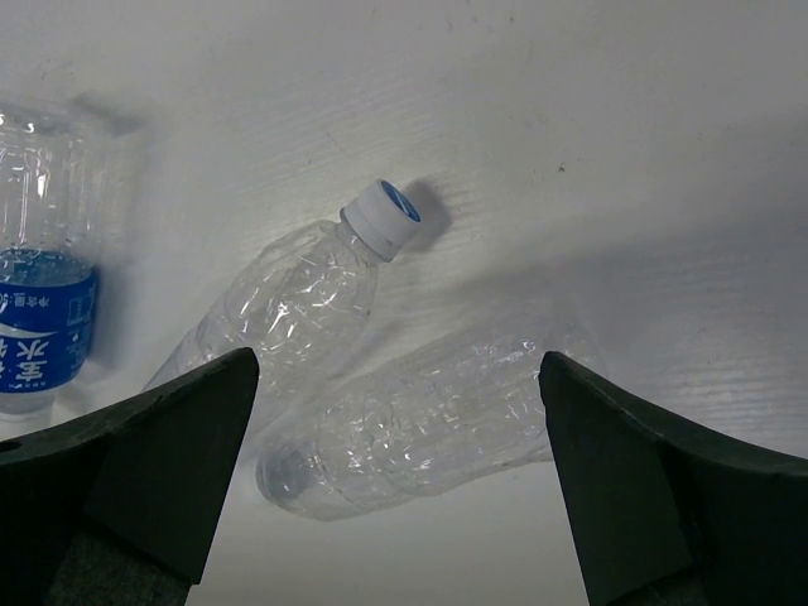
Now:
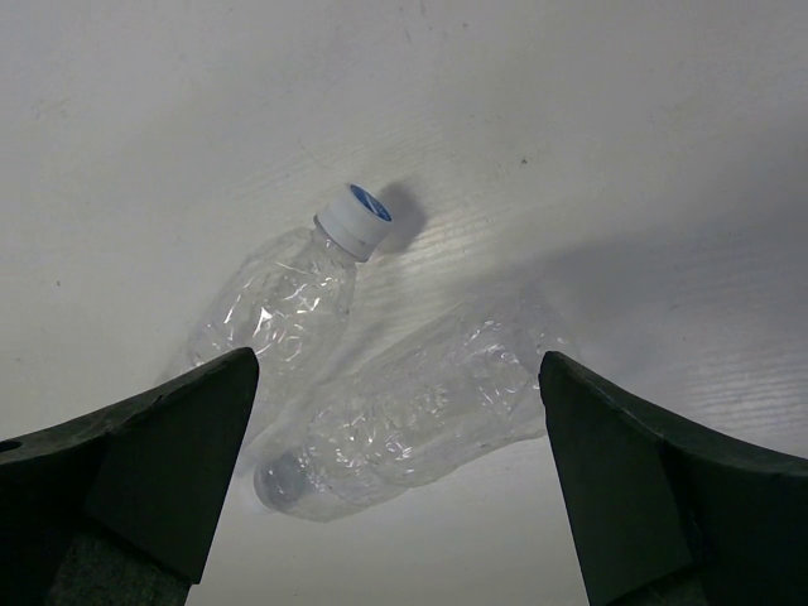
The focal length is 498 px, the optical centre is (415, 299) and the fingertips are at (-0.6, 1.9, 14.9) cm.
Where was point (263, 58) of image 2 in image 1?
[292, 35]
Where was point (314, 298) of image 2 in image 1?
[332, 292]
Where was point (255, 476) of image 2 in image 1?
[258, 469]
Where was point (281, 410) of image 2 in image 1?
[289, 404]
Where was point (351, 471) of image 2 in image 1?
[360, 473]
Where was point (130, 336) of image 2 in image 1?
[137, 320]
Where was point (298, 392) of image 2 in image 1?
[308, 387]
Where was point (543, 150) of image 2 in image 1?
[581, 159]
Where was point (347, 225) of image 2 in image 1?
[376, 223]
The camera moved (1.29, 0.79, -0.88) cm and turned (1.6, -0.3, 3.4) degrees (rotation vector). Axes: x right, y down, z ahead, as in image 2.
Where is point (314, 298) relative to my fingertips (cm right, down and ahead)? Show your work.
In image 1: (332, 292)
Lens distortion: small
Without the rotation = (332, 292) rotated by (-1.6, 0.3, -3.4) degrees = (335, 311)
Parallax in x = 335 - 314 = 21 px
Pixels from centre = 335 - 415 = -80 px
Depth = (focal length * move right - pixels from centre * move ahead) / parallax = (498 * 1.29 - (-80) * (-0.88)) / 21 = (642.42 - 70.4) / 21 = 572.02 / 21 = 27.2 cm
Right of the camera = (x - centre x) * depth / focal length = (314 - 415) * 27.2 / 498 = -5.5 cm
Down from the camera = (y - centre y) * depth / focal length = (298 - 299) * 27.2 / 498 = -0.1 cm
Offset = (right, down, depth) - fingertips = (-5.5, -0.1, 27.2) - (-0.6, 1.9, 14.9) = (-4.9, -2.0, 12.3) cm
Between the fingers? no
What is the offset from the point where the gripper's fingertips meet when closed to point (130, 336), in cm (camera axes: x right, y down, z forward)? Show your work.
In image 1: (137, 320)
Lens distortion: small
Without the rotation = (137, 320) rotated by (-1.6, 0.3, -3.4) degrees = (142, 350)
Parallax in y = 350 - 336 = 14 px
Pixels from centre = 350 - 299 = 51 px
Depth = (focal length * move down - pixels from centre * move ahead) / parallax = (498 * 0.79 - 51 * (-0.88)) / 14 = (393.42 - (-44.88)) / 14 = 438.3 / 14 = 31.3 cm
Right of the camera ~ -18.1 cm
Down from the camera ~ 2.4 cm
Offset = (right, down, depth) - fingertips = (-18.1, 2.4, 31.3) - (-0.6, 1.9, 14.9) = (-17.5, 0.5, 16.4) cm
Between the fingers? no
